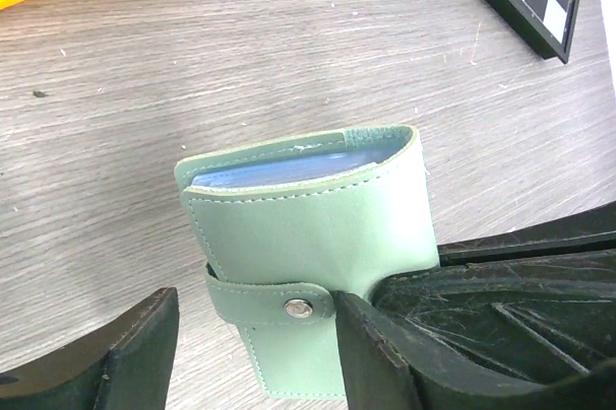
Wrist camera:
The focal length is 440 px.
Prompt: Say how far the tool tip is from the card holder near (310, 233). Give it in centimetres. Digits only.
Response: 3.5

